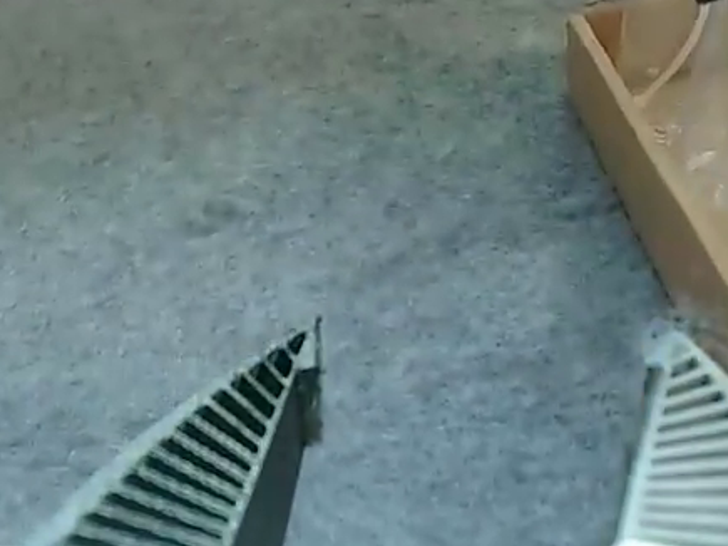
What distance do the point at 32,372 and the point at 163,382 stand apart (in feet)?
0.169

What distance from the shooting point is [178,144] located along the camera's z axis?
1.100ft

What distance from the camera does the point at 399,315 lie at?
26.2cm

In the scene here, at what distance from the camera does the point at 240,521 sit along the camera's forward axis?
0.304 ft

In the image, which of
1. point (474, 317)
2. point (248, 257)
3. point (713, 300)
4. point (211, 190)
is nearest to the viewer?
point (713, 300)

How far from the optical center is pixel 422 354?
252mm

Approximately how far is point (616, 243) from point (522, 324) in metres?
0.047

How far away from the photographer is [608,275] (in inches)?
10.20

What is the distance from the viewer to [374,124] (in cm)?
32.3

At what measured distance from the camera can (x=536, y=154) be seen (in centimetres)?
29.8

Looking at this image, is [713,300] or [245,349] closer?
[713,300]

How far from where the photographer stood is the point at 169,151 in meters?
0.333

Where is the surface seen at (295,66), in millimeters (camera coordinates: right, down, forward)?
(-33, -99, 357)

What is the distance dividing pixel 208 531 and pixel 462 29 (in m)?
0.309

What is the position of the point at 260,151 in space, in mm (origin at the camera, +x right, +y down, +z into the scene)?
(-45, -53, 324)

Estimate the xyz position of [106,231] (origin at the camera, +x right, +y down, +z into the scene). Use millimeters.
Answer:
(-106, -17, 309)

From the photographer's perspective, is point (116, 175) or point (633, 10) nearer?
point (633, 10)

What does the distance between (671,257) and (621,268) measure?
0.081ft

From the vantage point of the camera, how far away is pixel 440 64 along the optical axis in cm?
34.1

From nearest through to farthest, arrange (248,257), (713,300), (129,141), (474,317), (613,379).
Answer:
(713,300) → (613,379) → (474,317) → (248,257) → (129,141)

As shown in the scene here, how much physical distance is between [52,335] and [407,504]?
14.7 cm

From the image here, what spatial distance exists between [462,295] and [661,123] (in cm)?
10.7

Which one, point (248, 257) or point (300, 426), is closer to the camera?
point (300, 426)
